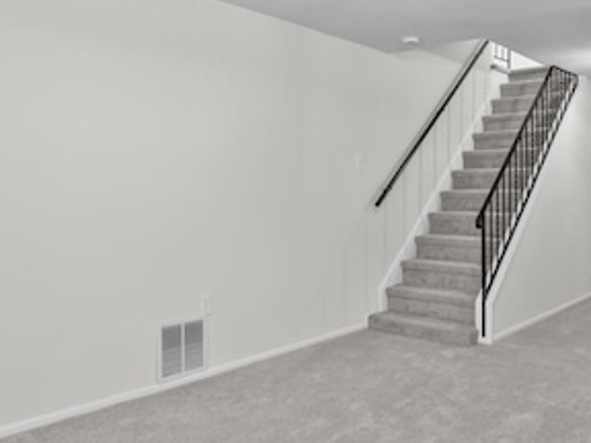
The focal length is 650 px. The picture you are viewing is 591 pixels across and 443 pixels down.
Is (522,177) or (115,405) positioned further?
(522,177)

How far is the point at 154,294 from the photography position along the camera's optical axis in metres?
3.82

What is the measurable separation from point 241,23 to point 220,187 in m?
1.08

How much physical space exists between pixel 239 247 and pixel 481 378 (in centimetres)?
175

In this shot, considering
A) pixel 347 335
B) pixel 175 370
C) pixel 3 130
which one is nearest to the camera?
pixel 3 130

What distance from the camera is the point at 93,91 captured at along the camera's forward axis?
11.4 feet

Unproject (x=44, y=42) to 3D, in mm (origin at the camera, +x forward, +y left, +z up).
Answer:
(3285, 1234, 890)

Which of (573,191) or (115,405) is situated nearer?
(115,405)

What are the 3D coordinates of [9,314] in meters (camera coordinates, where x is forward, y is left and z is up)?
(3.21, 1.36, -0.45)

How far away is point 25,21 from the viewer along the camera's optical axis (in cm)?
322

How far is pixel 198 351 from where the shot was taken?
4.06 metres

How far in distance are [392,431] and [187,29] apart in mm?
2556

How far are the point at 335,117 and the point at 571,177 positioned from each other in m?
2.82

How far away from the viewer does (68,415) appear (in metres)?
3.44

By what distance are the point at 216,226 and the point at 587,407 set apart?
94.6 inches

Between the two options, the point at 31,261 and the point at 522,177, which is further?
the point at 522,177

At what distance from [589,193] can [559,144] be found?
1093 millimetres

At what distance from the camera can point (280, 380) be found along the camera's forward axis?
13.2 feet

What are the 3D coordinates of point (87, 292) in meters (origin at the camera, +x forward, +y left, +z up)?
(3.50, 1.09, -0.37)

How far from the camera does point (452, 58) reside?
251 inches

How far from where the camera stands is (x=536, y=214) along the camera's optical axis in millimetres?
5613

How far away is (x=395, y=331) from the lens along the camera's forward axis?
5208mm

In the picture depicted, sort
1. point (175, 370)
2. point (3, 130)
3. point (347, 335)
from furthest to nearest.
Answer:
point (347, 335)
point (175, 370)
point (3, 130)
